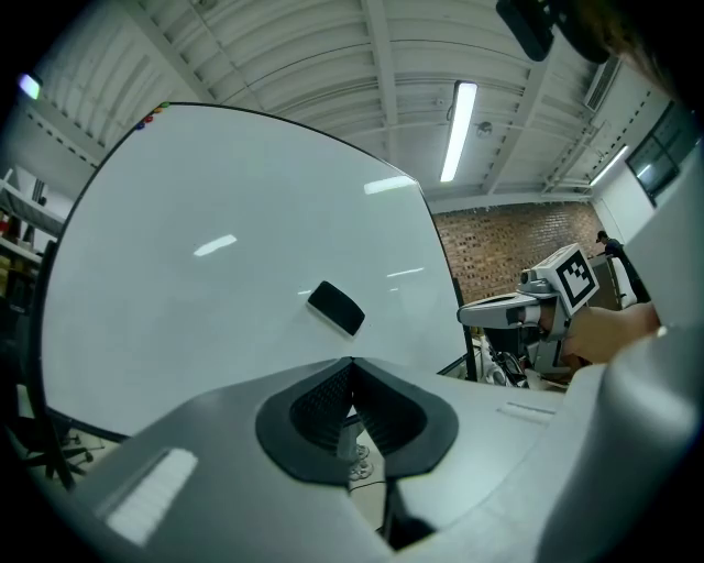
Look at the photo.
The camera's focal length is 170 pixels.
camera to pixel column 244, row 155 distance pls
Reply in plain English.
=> That's 13.1 in.
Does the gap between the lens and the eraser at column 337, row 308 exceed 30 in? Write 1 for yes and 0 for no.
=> 0
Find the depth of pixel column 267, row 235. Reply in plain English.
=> Somewhere near 12.3 in.
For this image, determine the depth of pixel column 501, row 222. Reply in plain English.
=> 96.9 in from the camera.
